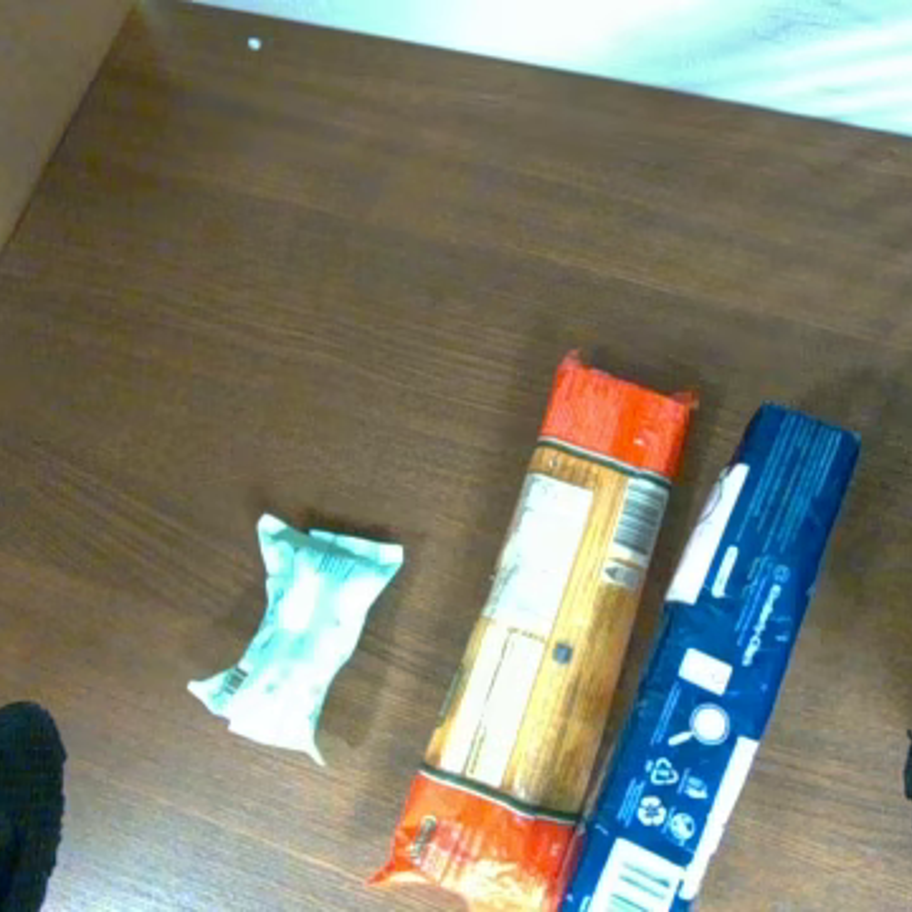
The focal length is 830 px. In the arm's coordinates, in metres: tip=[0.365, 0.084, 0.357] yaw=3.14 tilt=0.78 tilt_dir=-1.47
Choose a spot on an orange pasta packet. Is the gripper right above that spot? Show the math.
Orange pasta packet: pixel (502, 781)
Where the gripper would land: (582, 731)
Offset right in the picture ~ -0.040 m
Offset up in the picture ~ -0.024 m
Picture right, in the arm's axes = (cos(yaw), sin(yaw)) = (cos(3.14), sin(3.14)) = (-1.000, 0.002)
Picture up, in the arm's axes = (-sin(yaw), cos(yaw)) = (-0.002, -1.000)
Move = offset right * picture right + offset up * picture up = -0.040 * (-1.000, 0.002) + (-0.024) * (-0.002, -1.000) = (0.040, 0.024) m
Goal = tip + move = (0.365, 0.084) + (0.040, 0.024) = (0.405, 0.108) m
Length of the move = sqrt(0.040**2 + 0.024**2) = 0.047 m
Lined up (within 0.02 m)? 0.047 >= 0.02, so no
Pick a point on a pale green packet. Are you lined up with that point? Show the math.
Pale green packet: pixel (328, 571)
Where the gripper would land: (582, 731)
Offset right in the picture ~ -0.137 m
Offset up in the picture ~ 0.081 m
Picture right, in the arm's axes = (cos(yaw), sin(yaw)) = (cos(3.14), sin(3.14)) = (-1.000, 0.002)
Picture up, in the arm's axes = (-sin(yaw), cos(yaw)) = (-0.002, -1.000)
Move = offset right * picture right + offset up * picture up = -0.137 * (-1.000, 0.002) + 0.081 * (-0.002, -1.000) = (0.137, -0.081) m
Goal = tip + move = (0.365, 0.084) + (0.137, -0.081) = (0.502, 0.003) m
Length of the move = sqrt(0.137**2 + (-0.081)**2) = 0.159 m
Lined up (within 0.02 m)? 0.159 >= 0.02, so no
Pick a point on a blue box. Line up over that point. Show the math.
Blue box: pixel (751, 561)
Where the gripper would land: (582, 731)
Offset right in the picture ~ 0.082 m
Offset up in the picture ~ 0.077 m
Picture right, in the arm's axes = (cos(yaw), sin(yaw)) = (cos(3.14), sin(3.14)) = (-1.000, 0.002)
Picture up, in the arm's axes = (-sin(yaw), cos(yaw)) = (-0.002, -1.000)
Move = offset right * picture right + offset up * picture up = 0.082 * (-1.000, 0.002) + 0.077 * (-0.002, -1.000) = (-0.082, -0.077) m
Goal = tip + move = (0.365, 0.084) + (-0.082, -0.077) = (0.283, 0.007) m
Length of the move = sqrt((-0.082)**2 + (-0.077)**2) = 0.112 m
Lined up before moving (within 0.02 m)? 0.112 >= 0.02, so no
